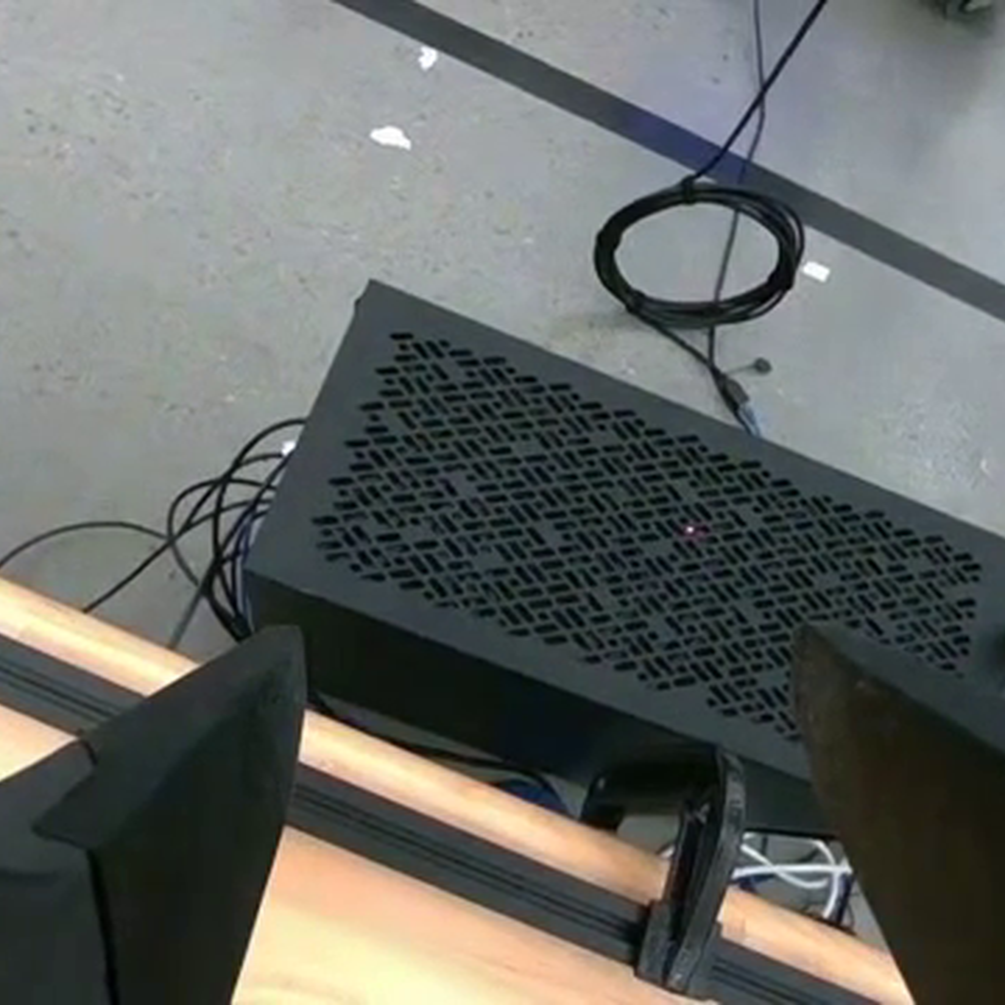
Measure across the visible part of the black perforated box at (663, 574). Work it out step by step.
Actual size ≈ 32.3 cm
Edge pixels: (581, 780), (725, 423)
Size in pixels = √((725 - 581)² + (780 - 423)²) = 385 px
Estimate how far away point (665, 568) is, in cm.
66.7
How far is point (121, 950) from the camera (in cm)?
6.2
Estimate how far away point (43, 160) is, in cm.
130.6
